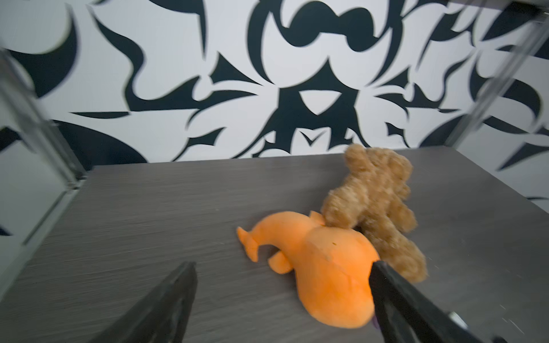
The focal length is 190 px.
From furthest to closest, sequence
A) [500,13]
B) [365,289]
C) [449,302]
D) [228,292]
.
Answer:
[500,13]
[449,302]
[228,292]
[365,289]

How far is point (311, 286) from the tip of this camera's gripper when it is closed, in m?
0.188

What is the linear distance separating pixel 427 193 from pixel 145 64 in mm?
732

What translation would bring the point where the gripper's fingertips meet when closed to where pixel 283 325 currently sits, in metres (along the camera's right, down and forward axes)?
(0.004, 0.160, 0.172)

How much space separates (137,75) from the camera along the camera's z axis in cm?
38.9

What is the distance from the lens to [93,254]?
0.313 m

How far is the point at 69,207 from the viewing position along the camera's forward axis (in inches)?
14.74

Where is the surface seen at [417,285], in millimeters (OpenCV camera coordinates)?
(236, 195, 330)

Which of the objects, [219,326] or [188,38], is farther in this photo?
[188,38]

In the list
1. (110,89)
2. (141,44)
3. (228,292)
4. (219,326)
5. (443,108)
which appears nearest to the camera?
(219,326)

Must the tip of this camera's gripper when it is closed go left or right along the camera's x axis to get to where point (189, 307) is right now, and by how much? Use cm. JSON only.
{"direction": "left", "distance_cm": 4.4}

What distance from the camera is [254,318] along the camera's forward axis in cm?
27.0

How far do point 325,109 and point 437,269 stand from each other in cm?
41.6

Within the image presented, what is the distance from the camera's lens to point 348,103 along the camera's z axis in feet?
1.827

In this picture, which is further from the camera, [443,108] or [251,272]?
[443,108]

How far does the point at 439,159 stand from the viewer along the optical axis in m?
0.669

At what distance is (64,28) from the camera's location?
1.069 feet

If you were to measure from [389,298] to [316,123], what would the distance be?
0.519 metres

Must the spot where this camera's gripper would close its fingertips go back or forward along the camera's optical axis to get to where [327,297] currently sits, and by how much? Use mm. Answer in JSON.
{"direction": "forward", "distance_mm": 141}

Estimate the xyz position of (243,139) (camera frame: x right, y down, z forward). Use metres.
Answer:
(-0.102, -0.068, 0.534)

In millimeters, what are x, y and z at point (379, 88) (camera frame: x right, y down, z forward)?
(287, -209, 557)

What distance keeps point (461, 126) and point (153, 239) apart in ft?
3.414

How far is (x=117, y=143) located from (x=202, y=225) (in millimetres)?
291

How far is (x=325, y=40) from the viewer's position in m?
0.446

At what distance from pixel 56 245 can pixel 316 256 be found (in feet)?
1.388

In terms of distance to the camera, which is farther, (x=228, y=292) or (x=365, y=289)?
(x=228, y=292)

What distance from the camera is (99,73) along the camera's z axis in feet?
1.219
